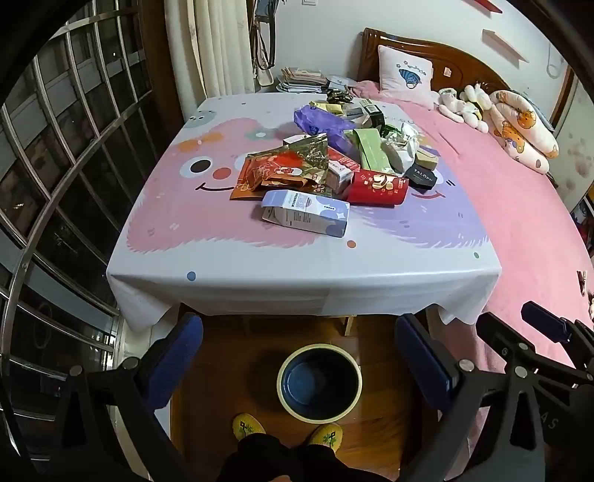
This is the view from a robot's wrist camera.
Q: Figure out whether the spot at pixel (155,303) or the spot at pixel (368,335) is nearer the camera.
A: the spot at pixel (155,303)
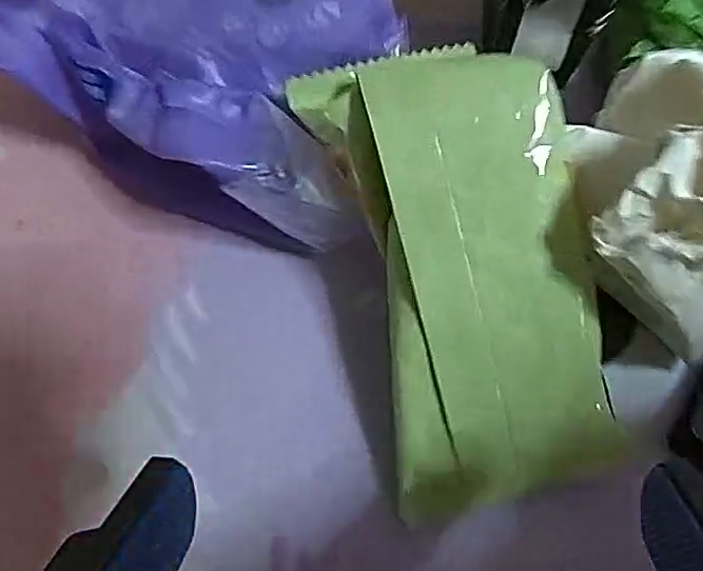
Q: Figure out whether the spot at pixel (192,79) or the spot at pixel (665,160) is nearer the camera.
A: the spot at pixel (665,160)
